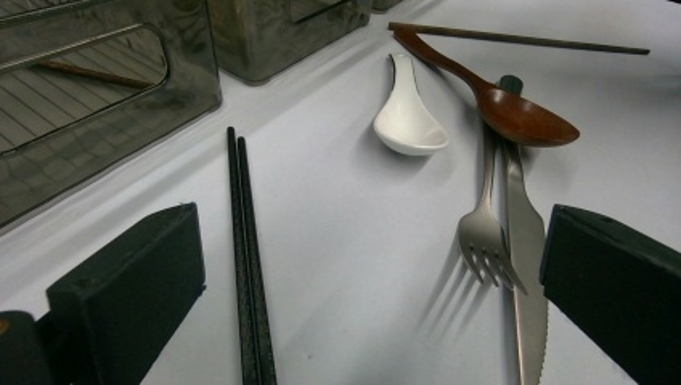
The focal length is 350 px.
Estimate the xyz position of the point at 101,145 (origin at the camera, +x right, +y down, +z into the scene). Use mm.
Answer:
(-115, -23, 167)

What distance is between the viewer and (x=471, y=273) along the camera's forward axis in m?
0.15

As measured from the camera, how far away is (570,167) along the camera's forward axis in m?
0.21

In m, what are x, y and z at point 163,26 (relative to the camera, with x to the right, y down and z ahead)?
(-0.083, -0.078, 0.162)

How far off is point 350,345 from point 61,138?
0.15m

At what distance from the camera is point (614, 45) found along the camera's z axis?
335 mm

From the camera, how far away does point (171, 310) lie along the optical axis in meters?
0.07

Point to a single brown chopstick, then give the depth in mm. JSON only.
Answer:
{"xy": [521, 39], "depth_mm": 320}

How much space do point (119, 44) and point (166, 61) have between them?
4.59 inches

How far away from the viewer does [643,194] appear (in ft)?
0.66

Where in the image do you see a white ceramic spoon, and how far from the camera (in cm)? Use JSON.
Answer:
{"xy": [410, 117], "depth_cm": 21.2}

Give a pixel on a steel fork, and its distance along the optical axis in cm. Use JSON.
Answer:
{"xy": [485, 217], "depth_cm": 17.7}

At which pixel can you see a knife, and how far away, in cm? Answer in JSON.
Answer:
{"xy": [524, 265], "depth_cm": 15.8}

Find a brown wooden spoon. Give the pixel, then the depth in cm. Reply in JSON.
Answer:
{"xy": [516, 113], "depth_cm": 20.8}

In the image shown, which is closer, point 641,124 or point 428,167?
point 428,167

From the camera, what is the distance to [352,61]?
0.27 meters

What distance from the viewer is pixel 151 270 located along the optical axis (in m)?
0.07

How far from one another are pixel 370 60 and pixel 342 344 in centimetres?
21.6

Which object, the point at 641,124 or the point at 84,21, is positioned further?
the point at 641,124

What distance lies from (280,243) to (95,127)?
0.10m

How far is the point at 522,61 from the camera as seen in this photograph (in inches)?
11.67

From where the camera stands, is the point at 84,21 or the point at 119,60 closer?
the point at 84,21
